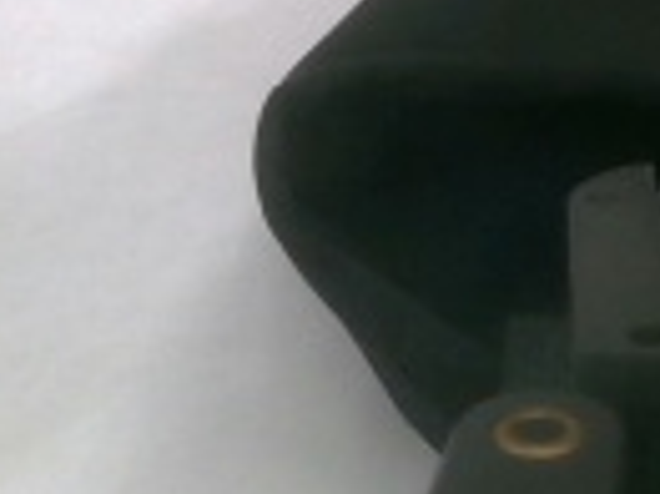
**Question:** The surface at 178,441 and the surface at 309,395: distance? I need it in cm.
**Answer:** 1.9 cm

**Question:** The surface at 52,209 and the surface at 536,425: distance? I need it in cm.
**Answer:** 11.4 cm

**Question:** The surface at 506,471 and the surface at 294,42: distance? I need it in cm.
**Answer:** 13.2 cm

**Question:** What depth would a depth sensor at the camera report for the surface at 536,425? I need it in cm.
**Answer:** 7.4 cm

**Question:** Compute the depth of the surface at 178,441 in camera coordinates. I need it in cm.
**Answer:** 16.3 cm

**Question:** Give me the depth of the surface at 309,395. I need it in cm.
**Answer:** 16.8 cm

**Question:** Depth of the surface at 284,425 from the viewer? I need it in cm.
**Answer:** 16.6 cm

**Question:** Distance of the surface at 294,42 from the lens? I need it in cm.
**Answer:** 19.1 cm

